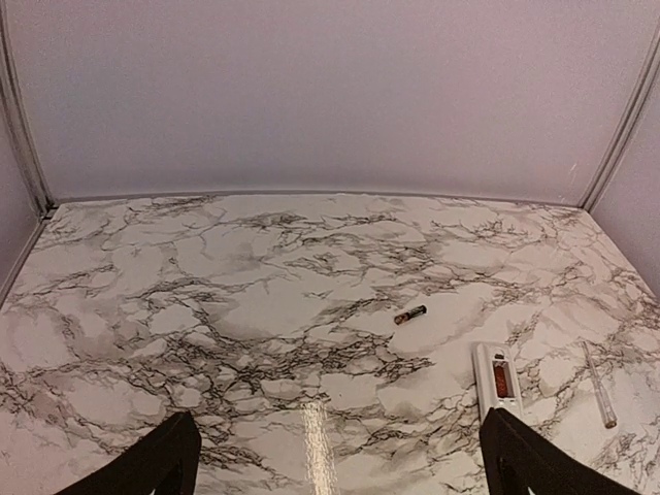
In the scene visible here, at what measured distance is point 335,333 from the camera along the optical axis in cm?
37.5

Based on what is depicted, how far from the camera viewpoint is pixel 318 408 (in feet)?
1.012

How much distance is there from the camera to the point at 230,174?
1.817 feet

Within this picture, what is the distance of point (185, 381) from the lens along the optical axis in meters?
0.307

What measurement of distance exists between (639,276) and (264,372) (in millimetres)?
736

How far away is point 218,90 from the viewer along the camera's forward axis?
1.487 ft

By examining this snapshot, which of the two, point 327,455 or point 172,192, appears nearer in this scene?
point 327,455

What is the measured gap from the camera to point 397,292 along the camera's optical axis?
1.414 feet

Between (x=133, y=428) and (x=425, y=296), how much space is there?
0.365 metres

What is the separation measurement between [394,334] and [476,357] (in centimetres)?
9.8

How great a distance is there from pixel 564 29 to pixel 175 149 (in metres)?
0.701

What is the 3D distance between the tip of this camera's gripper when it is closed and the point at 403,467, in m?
0.235

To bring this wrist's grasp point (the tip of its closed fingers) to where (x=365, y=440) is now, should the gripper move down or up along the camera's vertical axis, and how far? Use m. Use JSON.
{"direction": "down", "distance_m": 0.118}

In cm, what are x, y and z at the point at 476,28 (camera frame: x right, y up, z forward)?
(21.9, 35.3, 43.4)

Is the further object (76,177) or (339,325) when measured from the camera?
(76,177)

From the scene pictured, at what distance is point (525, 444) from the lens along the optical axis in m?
0.067

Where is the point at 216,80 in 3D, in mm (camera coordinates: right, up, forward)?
(-175, 253, 443)

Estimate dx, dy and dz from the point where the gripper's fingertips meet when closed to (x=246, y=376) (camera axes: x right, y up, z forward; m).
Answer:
(-0.089, -0.067, 0.229)

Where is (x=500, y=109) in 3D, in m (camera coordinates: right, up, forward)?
(0.293, 0.259, 0.538)

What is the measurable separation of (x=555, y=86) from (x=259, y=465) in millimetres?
733

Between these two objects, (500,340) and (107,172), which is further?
(107,172)

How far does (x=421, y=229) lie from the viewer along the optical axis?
534 millimetres

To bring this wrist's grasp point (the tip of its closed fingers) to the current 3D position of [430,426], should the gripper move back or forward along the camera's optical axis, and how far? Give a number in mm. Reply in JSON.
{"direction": "forward", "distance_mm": 211}

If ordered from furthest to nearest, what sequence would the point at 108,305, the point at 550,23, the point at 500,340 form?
the point at 550,23, the point at 500,340, the point at 108,305

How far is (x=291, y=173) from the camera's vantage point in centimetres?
57.2

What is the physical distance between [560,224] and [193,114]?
28.19 inches

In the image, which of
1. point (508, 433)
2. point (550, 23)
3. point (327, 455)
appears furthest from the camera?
point (550, 23)
